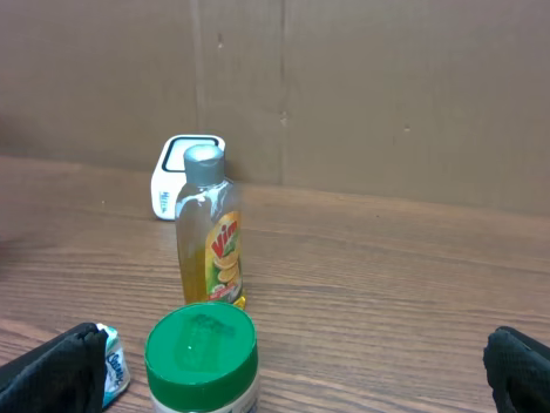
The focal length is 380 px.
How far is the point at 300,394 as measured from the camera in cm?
28.7

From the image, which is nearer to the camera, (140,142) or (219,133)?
(219,133)

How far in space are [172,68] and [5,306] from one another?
420 mm

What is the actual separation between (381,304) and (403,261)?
3.60 inches

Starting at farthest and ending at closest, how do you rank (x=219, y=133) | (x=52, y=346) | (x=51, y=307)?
(x=219, y=133) → (x=51, y=307) → (x=52, y=346)

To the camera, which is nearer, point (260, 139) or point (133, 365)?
point (133, 365)

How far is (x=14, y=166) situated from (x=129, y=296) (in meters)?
0.51

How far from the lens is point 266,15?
1.833 feet

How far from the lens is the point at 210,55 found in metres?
0.61

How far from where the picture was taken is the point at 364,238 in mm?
496

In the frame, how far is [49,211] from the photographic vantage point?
22.53 inches

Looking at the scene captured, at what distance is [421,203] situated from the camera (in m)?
0.59

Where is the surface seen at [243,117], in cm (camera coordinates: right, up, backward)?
(-5.1, 14.7, -63.6)

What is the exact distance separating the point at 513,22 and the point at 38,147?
0.86 meters

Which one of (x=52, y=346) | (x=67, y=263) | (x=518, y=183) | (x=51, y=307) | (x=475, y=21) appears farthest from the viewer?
(x=518, y=183)

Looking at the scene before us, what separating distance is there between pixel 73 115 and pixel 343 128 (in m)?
0.51

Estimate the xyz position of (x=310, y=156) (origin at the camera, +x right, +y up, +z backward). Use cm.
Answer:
(6.0, 8.3, -62.9)

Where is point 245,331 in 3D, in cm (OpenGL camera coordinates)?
(-1.7, -7.6, -23.5)

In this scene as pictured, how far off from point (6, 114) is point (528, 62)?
0.92 meters

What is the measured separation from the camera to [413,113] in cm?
55.4

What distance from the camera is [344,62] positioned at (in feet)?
1.82

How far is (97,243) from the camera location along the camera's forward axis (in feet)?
1.62

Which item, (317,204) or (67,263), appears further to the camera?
(317,204)
